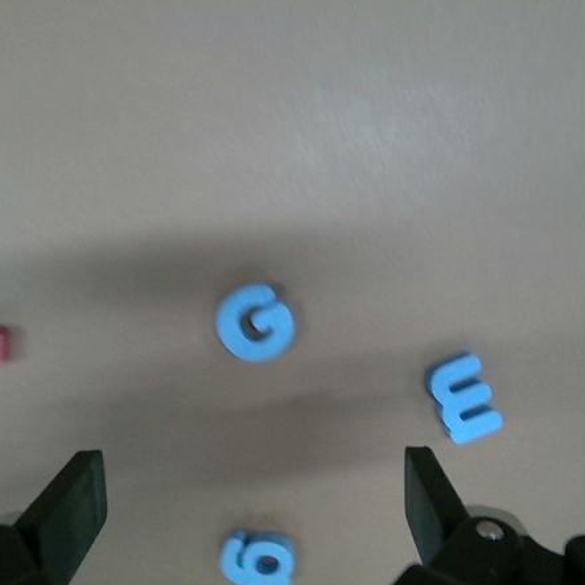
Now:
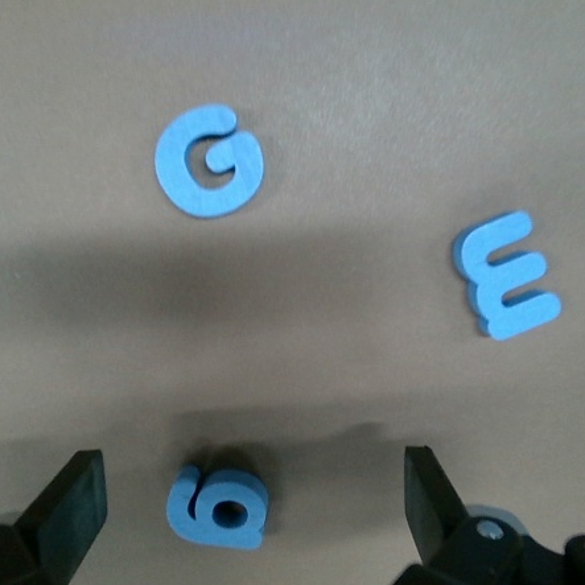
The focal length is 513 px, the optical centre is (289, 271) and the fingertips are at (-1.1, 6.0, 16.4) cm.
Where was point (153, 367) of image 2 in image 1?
[211, 460]
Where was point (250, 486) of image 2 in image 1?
[281, 544]
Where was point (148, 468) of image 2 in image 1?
[207, 531]
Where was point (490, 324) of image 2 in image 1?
[452, 431]
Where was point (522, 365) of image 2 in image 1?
[476, 457]
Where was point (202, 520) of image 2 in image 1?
[247, 569]
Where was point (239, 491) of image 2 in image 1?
[273, 548]
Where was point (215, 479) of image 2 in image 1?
[256, 539]
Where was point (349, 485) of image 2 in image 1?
[354, 541]
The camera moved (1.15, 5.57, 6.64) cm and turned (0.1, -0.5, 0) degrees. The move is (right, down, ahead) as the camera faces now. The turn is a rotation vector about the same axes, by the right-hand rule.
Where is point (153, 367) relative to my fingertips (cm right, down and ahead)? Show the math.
Same point in image 1: (211, 460)
Lens distortion: small
Corrected for the turn = (211, 460) rotated by (-0.1, 0.5, 0) degrees = (216, 461)
Parallax in y = 461 - 367 = 94 px
Pixels from centre = 461 - 271 = 190 px
Depth = (focal length * move down - pixels from centre * move ahead) / parallax = (513 * 5.57 - 190 * 6.64) / 94 = (2857.41 - 1261.6) / 94 = 1595.81 / 94 = 17.0 cm
Right of the camera = (x - centre x) * depth / focal length = (153 - 289) * 17.0 / 513 = -4.5 cm
Down from the camera = (y - centre y) * depth / focal length = (367 - 271) * 17.0 / 513 = 3.2 cm
From the fingertips = (right, down, depth) - fingertips = (-4.5, 3.2, 17.0) - (-1.1, 6.0, 16.4) = (-3.4, -2.8, 0.6) cm
Between the fingers? no
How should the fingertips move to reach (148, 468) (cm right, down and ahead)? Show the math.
Same point in image 1: (207, 531)
Lens distortion: small
Corrected for the turn = (207, 531) rotated by (-0.1, 0.5, 0) degrees = (212, 532)
Parallax in x = 212 - 148 = 64 px
Pixels from centre = 212 - 289 = -77 px
Depth = (focal length * move right - pixels from centre * move ahead) / parallax = (513 * 1.15 - (-77) * 6.64) / 64 = (589.95 - (-511.28)) / 64 = 1101.23 / 64 = 17.2 cm
Right of the camera = (x - centre x) * depth / focal length = (148 - 289) * 17.2 / 513 = -4.7 cm
Down from the camera = (y - centre y) * depth / focal length = (468 - 271) * 17.2 / 513 = 6.6 cm
From the fingertips = (right, down, depth) - fingertips = (-4.7, 6.6, 17.2) - (-1.1, 6.0, 16.4) = (-3.6, 0.6, 0.8) cm
Between the fingers? maybe
